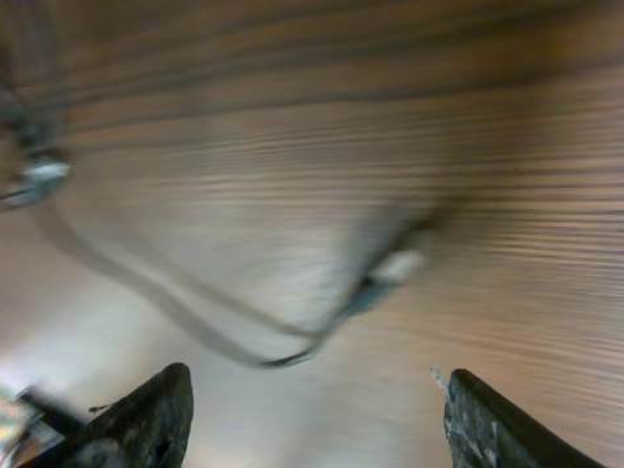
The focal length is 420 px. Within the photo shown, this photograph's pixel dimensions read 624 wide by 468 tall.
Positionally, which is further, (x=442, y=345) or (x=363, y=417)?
(x=363, y=417)

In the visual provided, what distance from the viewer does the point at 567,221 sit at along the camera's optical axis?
0.284ft

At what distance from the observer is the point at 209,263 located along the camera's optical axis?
169mm

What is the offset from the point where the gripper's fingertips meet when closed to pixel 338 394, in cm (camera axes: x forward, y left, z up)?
(7.5, -0.9, -3.0)

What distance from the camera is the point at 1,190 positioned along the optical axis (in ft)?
0.81

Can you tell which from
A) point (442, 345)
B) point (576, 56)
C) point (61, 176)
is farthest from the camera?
point (61, 176)

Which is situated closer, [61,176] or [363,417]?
[363,417]

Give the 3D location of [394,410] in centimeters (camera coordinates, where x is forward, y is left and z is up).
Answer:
(15.6, -3.1, -6.5)

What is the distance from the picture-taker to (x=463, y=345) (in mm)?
120

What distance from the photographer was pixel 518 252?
97 mm

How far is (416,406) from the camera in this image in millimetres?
147

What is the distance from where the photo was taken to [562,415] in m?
0.12

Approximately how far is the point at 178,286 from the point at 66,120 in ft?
0.27

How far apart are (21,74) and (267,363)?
0.16m

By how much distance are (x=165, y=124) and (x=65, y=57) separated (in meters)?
0.05

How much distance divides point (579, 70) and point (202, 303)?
16.3cm

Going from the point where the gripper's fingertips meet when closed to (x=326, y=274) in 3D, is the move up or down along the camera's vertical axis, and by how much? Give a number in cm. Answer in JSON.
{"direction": "up", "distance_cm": 2.1}

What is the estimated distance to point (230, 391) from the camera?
0.22 metres

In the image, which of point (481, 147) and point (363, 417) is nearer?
point (481, 147)

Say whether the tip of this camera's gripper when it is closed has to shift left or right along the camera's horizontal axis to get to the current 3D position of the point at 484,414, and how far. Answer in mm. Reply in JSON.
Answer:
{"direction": "right", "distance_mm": 28}

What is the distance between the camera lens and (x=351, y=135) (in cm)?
10.4

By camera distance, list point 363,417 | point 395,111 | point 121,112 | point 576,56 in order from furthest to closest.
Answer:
point 363,417 > point 121,112 > point 395,111 > point 576,56

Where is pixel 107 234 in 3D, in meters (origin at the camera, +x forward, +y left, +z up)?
(0.205, 0.098, 0.000)

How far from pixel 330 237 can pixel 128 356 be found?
219 mm

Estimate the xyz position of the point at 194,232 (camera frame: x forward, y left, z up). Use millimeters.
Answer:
(163, 45, 1)

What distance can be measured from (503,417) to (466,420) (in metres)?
0.01

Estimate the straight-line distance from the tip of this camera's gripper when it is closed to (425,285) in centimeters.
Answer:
4.1
